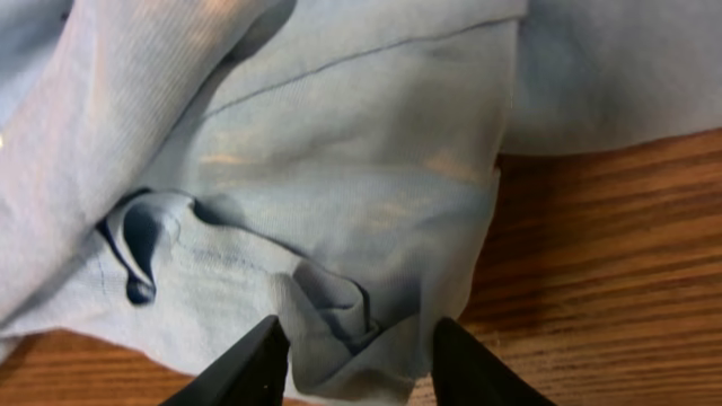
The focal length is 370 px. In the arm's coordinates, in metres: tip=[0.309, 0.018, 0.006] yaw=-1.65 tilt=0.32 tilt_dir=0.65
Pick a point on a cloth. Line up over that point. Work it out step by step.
Cloth: at (295, 139)
Spot straight below the gripper: (360, 327)
Error right in the image ≈ -0.012 m
Error up in the image ≈ 0.050 m
Image right, in the arm's axes = (cos(yaw), sin(yaw)) = (cos(-1.65), sin(-1.65)) = (-0.079, -0.997)
Image up, in the arm's axes = (-sin(yaw), cos(yaw)) = (0.997, -0.079)
Move = error right × image right + error up × image up = -0.012 × (-0.079, -0.997) + 0.050 × (0.997, -0.079) = (0.051, 0.008) m
Target = tip + move = (0.309, 0.018) + (0.051, 0.008) = (0.360, 0.026) m
Length of the move = √(0.051² + 0.008²) = 0.052 m
Lined up already (within 0.02 m)? 0.052 ≥ 0.02, so no
